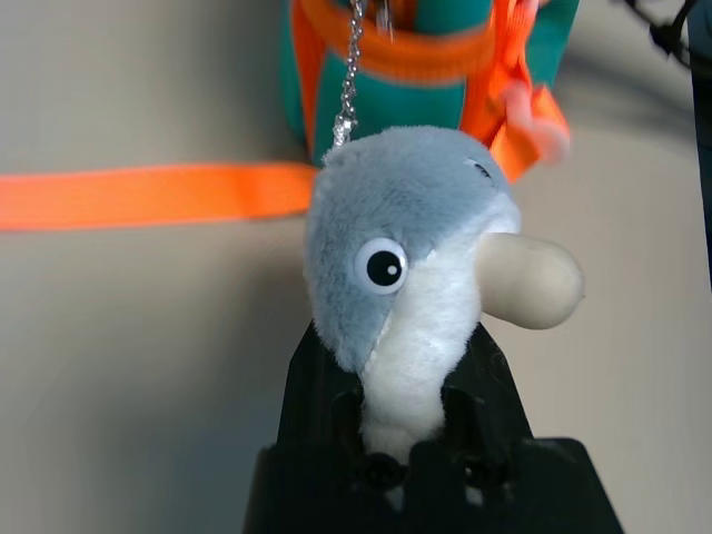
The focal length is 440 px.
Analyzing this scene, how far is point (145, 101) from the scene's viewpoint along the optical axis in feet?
0.754

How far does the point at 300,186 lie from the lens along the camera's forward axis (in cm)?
20.9

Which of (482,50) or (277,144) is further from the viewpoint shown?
(277,144)

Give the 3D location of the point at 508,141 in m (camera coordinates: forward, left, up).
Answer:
(0.176, -0.061, 0.051)

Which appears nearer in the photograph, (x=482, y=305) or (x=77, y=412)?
(x=482, y=305)

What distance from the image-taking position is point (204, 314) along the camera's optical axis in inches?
7.35

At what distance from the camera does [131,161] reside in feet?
0.693

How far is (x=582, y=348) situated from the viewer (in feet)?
0.735

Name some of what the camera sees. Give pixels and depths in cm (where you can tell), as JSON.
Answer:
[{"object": "loose orange strap", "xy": [145, 196], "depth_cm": 20.4}, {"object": "thin chain", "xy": [348, 77]}]

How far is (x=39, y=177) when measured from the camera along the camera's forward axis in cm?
19.6

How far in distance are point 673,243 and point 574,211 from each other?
2.76 inches

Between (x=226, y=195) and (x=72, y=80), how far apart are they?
4.11 inches

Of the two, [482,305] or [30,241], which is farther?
[30,241]

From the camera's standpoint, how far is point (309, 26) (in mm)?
150

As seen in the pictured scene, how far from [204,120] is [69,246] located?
94mm

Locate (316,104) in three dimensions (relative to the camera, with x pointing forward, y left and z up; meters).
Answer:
(0.169, 0.015, 0.064)

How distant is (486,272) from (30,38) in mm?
272

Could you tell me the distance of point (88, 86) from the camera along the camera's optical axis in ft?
0.740
